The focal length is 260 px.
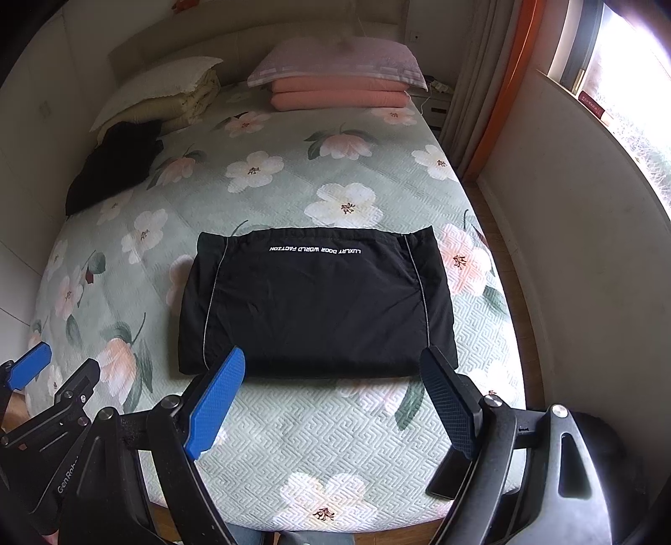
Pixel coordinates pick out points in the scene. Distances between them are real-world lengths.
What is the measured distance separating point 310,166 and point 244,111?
593mm

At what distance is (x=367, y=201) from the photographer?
2.224 feet

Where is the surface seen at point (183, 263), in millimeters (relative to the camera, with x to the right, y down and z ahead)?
(-392, -42, 591)

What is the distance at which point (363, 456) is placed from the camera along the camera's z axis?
402mm

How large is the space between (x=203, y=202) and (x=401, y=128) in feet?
2.582

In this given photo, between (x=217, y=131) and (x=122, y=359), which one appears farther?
(x=217, y=131)

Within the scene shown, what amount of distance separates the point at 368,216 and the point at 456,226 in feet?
0.835

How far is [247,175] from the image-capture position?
28.84 inches

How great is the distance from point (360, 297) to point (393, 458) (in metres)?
0.322

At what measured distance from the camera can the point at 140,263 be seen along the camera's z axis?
0.599 meters

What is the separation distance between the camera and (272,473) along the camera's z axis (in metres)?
0.385

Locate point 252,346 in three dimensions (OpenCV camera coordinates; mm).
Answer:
(-139, 113, 413)

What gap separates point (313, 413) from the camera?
44.2cm

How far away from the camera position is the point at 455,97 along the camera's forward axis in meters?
1.093

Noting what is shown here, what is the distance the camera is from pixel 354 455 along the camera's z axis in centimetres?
40.3

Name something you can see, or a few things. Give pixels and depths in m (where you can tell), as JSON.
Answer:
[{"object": "loose black garment", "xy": [113, 164]}, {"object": "folded black jacket", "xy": [319, 302], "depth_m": 0.445}, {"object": "window", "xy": [629, 84]}]

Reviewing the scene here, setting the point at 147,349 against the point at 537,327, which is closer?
the point at 147,349

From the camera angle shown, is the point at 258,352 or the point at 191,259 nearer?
the point at 258,352
